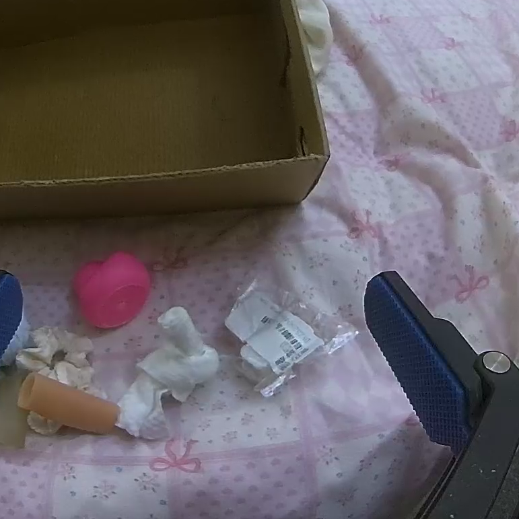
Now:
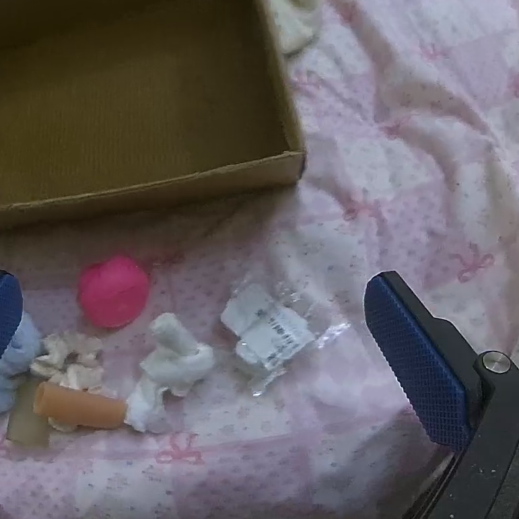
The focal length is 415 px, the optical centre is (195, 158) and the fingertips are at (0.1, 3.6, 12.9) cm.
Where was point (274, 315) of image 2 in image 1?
[281, 321]
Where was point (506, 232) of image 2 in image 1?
[501, 256]
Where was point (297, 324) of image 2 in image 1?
[304, 330]
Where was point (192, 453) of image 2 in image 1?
[190, 460]
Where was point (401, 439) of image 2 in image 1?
[404, 453]
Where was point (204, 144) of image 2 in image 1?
[212, 155]
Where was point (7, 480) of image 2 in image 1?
out of view
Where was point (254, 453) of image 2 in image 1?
[259, 461]
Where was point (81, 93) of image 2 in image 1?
[91, 95]
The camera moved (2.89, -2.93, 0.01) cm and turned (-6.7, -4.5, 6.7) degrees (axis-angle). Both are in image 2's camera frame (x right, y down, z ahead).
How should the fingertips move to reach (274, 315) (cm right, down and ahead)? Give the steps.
Same point in image 1: (281, 321)
Lens distortion: significant, but it mostly cancels in the depth
Corrected for the turn = (281, 321) rotated by (6.7, 4.5, -6.7) degrees = (327, 257)
Shift in y = 257 - 315 = -58 px
Pixels from centre = 257 - 158 = 99 px
Depth = (focal length * move down - pixels from centre * move ahead) / shift = (415 * (-2.93) - 99 * 0.01) / (-58) = (-1215.95 - 0.99) / (-58) = -1216.94 / (-58) = 21.0 cm
Right of the camera ≈ 4.2 cm
Down from the camera ≈ 8.5 cm
From the fingertips = (right, down, depth) - fingertips = (4.2, 8.5, 21.0) - (0.1, 3.6, 12.9) = (4.1, 4.9, 8.1) cm
Between the fingers? no
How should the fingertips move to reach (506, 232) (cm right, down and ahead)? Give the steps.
Same point in image 1: (501, 256)
Lens distortion: significant, but it mostly cancels in the depth
Corrected for the turn = (501, 256) rotated by (6.7, 4.5, -6.7) degrees = (556, 171)
Shift in y = 171 - 232 = -61 px
Pixels from centre = 171 - 158 = 13 px
Depth = (focal length * move down - pixels from centre * move ahead) / shift = (415 * (-2.93) - 13 * 0.01) / (-61) = (-1215.95 - 0.13) / (-61) = -1216.08 / (-61) = 19.9 cm
Right of the camera ≈ 19.0 cm
Down from the camera ≈ 4.6 cm
From the fingertips = (right, down, depth) - fingertips = (19.0, 4.6, 19.9) - (0.1, 3.6, 12.9) = (18.9, 1.0, 7.0) cm
Between the fingers? no
